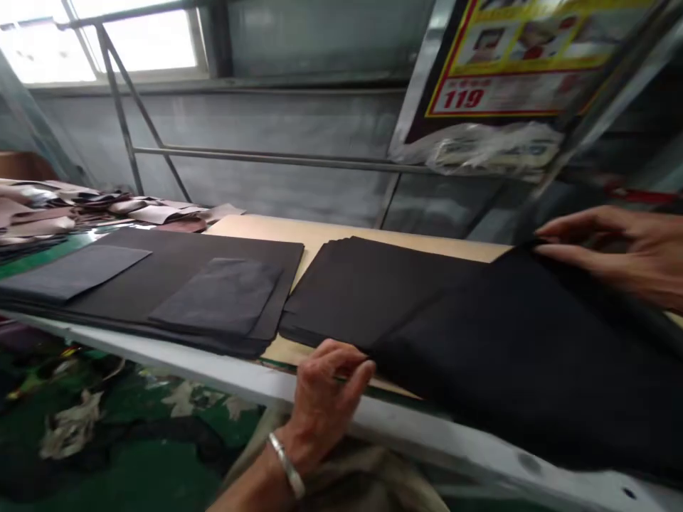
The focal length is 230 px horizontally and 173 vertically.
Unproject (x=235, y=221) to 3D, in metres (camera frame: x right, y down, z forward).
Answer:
(-0.371, -0.164, 0.744)

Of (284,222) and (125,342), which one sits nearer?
(125,342)

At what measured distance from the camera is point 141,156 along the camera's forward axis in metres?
1.566

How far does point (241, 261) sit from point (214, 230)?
0.269 m

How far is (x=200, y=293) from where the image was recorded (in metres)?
0.389

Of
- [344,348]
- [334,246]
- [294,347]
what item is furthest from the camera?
[334,246]

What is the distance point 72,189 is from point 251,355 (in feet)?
4.158

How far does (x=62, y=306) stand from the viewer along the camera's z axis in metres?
0.299

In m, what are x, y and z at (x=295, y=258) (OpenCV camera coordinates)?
(-0.119, 0.010, 0.581)

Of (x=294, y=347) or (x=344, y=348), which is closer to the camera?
(x=344, y=348)

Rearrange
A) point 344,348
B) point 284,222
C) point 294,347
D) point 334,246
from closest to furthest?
point 344,348 → point 294,347 → point 334,246 → point 284,222

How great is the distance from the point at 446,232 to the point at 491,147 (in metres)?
1.045

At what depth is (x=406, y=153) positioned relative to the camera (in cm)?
93.2

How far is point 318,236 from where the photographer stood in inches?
28.58

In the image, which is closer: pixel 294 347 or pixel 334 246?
pixel 294 347

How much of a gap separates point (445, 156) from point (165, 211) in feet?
3.178

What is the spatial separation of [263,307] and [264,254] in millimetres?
230

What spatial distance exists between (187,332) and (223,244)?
35.0cm

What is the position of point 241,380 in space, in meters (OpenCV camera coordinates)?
(-0.134, 0.225, 0.285)

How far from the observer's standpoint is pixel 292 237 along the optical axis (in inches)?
26.94

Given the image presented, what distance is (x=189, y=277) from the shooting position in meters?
0.423

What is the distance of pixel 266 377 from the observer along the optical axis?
30.0cm

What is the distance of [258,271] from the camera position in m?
0.496
